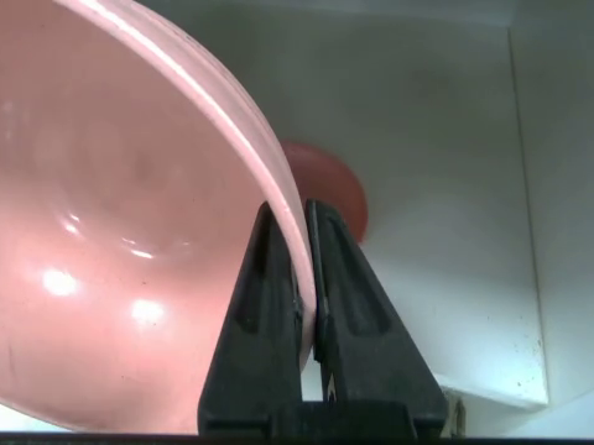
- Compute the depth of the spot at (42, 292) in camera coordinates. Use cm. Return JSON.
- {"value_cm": 15.9}
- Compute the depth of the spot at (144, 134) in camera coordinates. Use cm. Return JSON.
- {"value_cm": 13.6}
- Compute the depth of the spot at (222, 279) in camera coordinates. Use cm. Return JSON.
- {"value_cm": 15.2}
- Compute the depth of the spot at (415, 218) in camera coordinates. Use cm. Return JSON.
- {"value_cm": 36.4}
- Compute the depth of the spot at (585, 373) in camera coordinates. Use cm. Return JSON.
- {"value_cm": 21.6}
